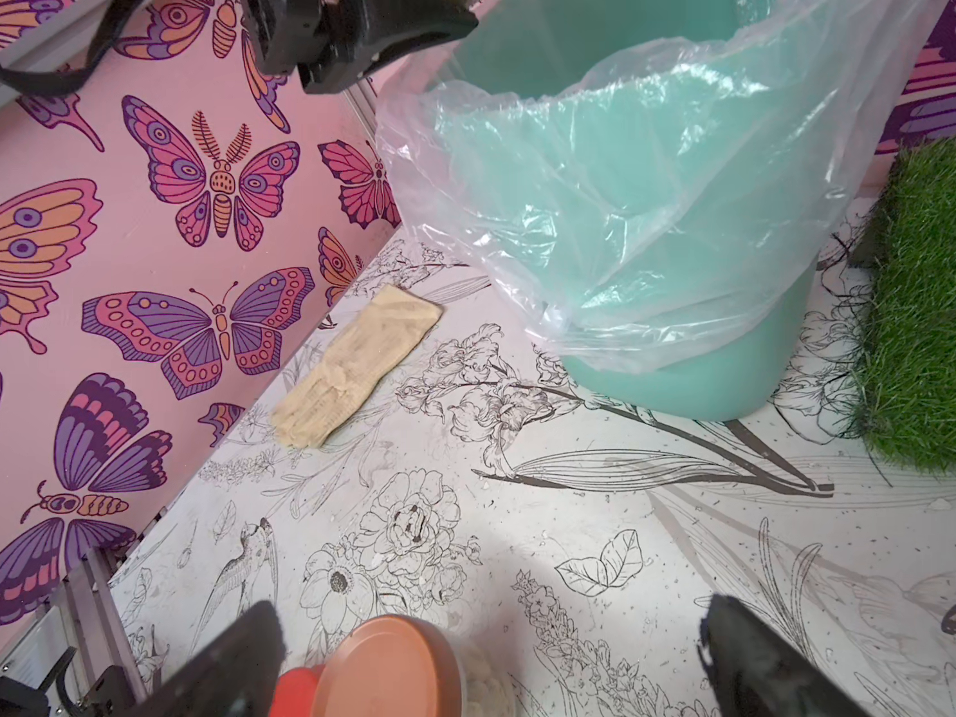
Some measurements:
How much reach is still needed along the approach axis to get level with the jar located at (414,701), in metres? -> 0.065 metres.
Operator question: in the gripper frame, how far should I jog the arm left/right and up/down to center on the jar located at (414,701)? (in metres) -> Left by 0.040 metres, down by 0.145 metres.
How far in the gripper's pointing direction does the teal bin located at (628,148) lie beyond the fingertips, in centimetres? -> 12.7 centimetres.
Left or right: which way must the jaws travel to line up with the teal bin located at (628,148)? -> Right.
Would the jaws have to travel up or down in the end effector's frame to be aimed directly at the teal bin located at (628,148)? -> Up.
